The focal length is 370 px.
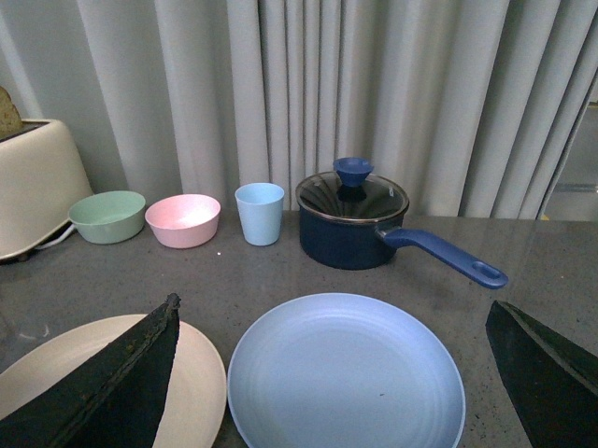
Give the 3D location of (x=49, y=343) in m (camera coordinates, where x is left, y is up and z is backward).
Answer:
(0.257, -0.119, -0.378)

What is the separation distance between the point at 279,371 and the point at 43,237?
1.434ft

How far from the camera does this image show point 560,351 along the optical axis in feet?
0.25

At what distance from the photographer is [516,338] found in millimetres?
87

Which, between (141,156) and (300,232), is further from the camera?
(141,156)

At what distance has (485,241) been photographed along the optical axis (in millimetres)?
628

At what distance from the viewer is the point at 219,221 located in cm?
67.2

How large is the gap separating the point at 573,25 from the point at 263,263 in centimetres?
54.4

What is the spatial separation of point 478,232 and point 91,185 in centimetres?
72.5

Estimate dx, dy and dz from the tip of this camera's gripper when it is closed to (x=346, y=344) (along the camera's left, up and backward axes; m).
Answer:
(-0.045, -0.108, -0.315)

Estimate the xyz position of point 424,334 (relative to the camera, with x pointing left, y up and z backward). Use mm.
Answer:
(-135, -115, -400)

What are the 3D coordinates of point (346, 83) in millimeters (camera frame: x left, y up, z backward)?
(-73, 226, -577)

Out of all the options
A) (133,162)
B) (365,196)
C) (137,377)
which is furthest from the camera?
(133,162)

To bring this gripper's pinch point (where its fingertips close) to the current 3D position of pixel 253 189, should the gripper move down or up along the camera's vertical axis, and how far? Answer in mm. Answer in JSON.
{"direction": "up", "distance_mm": 87}

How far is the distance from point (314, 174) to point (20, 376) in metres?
0.49

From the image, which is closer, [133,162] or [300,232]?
[300,232]

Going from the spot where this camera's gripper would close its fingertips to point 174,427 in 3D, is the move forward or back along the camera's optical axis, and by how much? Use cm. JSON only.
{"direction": "forward", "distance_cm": 22.3}

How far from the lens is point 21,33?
0.56 meters

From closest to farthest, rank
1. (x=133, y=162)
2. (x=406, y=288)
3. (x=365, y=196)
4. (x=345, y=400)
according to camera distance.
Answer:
(x=345, y=400), (x=406, y=288), (x=365, y=196), (x=133, y=162)

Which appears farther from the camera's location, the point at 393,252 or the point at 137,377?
the point at 393,252

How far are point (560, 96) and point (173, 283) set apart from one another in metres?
0.64

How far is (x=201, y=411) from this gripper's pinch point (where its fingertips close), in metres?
0.28

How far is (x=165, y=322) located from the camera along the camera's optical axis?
0.296 ft

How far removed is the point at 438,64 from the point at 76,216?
63.4 cm

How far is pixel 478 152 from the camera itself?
648 mm

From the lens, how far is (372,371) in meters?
0.39

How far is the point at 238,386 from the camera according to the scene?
0.35 metres
